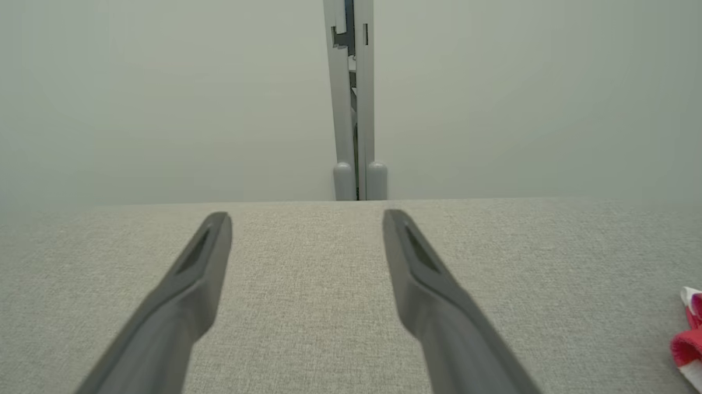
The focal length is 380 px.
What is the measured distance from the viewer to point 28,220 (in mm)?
434

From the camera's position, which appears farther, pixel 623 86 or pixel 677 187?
pixel 677 187

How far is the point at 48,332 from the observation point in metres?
0.28

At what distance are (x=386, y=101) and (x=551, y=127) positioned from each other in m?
0.29

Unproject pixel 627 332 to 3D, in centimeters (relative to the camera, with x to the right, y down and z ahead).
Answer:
(18.3, 9.1, 28.0)

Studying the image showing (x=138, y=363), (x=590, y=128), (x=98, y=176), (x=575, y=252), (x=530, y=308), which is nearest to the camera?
(x=138, y=363)

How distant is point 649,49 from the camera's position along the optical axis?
657 mm

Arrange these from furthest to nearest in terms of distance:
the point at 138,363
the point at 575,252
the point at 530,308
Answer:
the point at 575,252, the point at 530,308, the point at 138,363

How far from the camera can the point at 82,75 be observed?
704 mm

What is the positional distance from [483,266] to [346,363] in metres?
0.15

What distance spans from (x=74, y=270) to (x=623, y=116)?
853 mm

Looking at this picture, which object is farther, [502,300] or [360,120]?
[360,120]

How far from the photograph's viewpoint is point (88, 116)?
75.1 centimetres

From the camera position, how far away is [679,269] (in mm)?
334

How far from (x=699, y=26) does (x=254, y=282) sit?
0.76 meters

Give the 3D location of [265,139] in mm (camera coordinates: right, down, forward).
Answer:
(-176, -119, 777)

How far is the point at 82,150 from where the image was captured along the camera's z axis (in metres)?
0.80

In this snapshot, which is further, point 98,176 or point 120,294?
point 98,176

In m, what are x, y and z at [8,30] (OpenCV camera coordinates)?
(-0.680, -0.336, 0.652)

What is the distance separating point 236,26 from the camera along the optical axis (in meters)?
0.66

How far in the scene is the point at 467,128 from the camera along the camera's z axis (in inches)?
29.41

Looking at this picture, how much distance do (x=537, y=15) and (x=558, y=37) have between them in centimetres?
5.2

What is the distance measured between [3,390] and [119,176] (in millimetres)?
692
